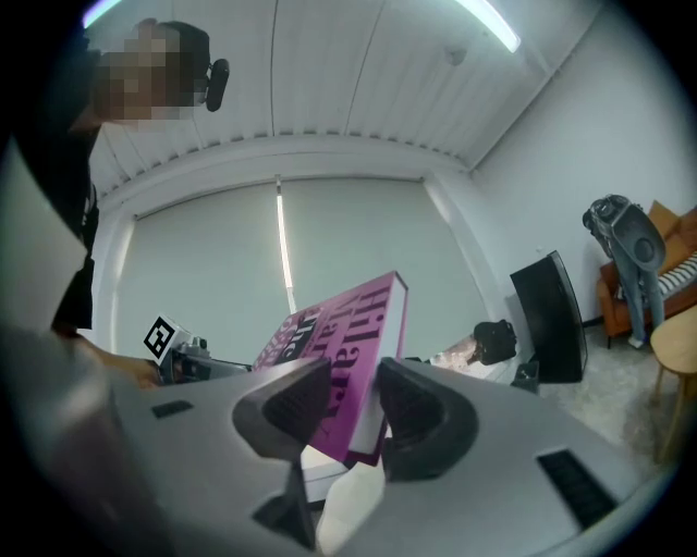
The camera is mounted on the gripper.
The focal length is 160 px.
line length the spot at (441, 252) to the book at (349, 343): 1.80 metres
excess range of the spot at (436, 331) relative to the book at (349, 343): 1.16 metres
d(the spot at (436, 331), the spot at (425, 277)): 0.49 metres
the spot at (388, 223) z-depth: 1.56 metres
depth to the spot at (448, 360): 1.26 metres
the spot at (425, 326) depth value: 1.27 metres
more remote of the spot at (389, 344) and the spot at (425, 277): The spot at (425, 277)
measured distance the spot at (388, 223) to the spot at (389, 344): 1.59 metres
